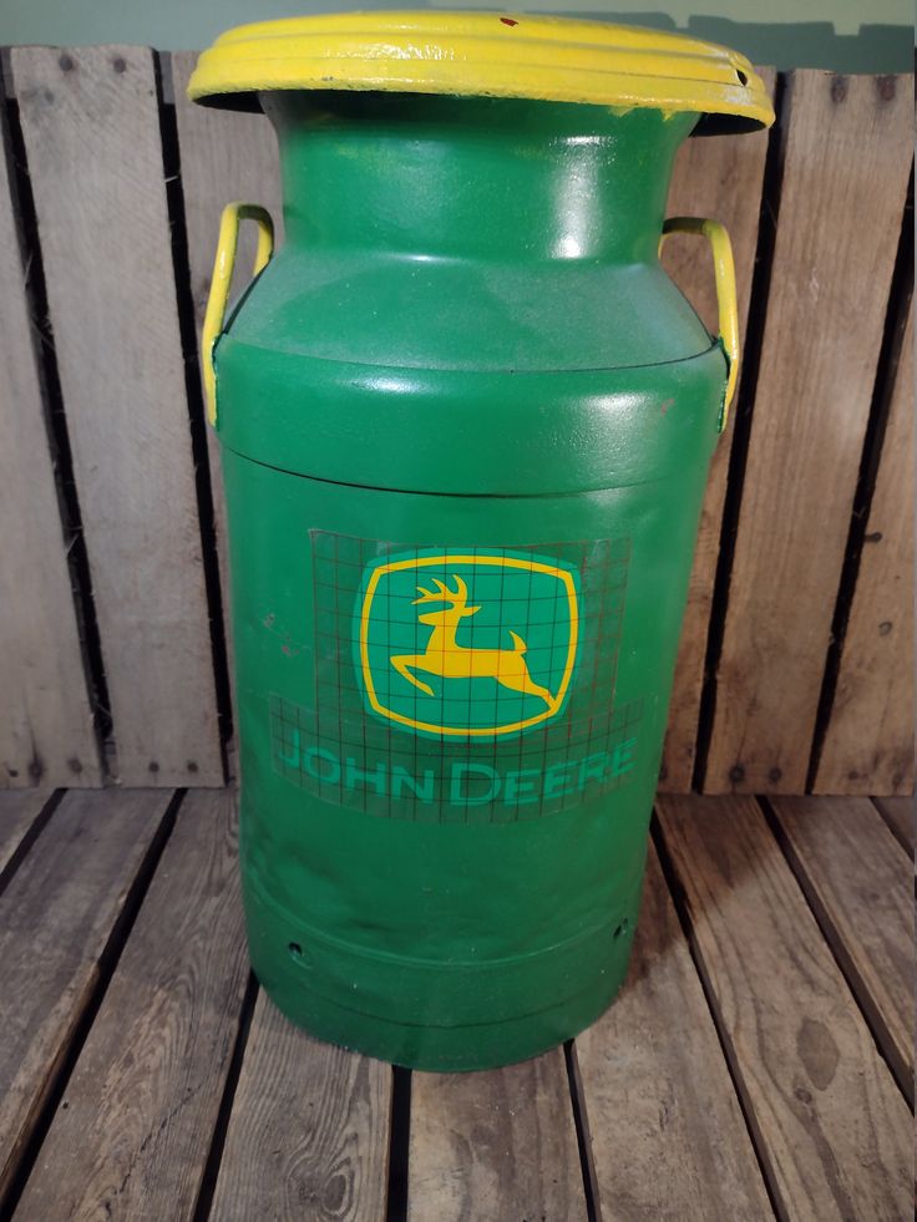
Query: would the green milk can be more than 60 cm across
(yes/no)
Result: no
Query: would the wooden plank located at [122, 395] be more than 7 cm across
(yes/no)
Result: yes
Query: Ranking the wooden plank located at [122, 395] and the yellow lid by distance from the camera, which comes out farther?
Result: the wooden plank
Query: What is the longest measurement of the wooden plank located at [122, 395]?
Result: around 57.1 cm
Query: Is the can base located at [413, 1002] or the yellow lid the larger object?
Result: the yellow lid
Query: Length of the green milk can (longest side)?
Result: around 61.6 cm
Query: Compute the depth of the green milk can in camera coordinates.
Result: around 80.8 cm
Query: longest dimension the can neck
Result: around 21.6 cm
